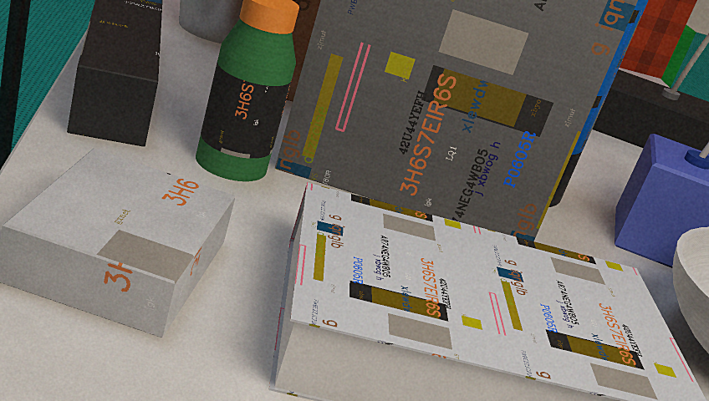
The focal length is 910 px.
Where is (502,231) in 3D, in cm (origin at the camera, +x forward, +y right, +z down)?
(54.4, 8.8, 1.9)

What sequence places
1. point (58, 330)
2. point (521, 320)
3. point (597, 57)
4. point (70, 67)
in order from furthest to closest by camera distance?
point (70, 67)
point (597, 57)
point (521, 320)
point (58, 330)

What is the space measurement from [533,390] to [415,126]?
20.0cm

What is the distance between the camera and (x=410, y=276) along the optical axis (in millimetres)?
404

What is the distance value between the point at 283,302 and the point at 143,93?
16.0 centimetres

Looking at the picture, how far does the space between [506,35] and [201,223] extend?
20.1cm

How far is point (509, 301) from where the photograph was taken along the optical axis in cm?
40.9

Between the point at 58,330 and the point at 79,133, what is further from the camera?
the point at 79,133

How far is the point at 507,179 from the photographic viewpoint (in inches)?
20.86

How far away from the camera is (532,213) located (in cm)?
53.7

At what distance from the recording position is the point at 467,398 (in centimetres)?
36.7

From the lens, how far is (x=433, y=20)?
496 millimetres

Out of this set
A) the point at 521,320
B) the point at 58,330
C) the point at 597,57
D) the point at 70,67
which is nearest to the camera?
the point at 58,330

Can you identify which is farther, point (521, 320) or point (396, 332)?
point (521, 320)

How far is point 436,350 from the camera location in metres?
0.358

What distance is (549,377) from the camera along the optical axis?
1.194 ft

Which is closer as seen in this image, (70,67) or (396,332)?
(396,332)

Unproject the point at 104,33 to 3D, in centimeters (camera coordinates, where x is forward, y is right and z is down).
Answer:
(54.3, -14.8, -9.9)

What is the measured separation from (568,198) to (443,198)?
5.39 inches

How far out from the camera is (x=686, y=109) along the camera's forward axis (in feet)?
2.551

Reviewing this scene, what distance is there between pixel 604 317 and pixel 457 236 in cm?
8.0

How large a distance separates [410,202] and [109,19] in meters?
0.219

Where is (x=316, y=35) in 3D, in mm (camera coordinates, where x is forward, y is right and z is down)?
(506, -21, -92)
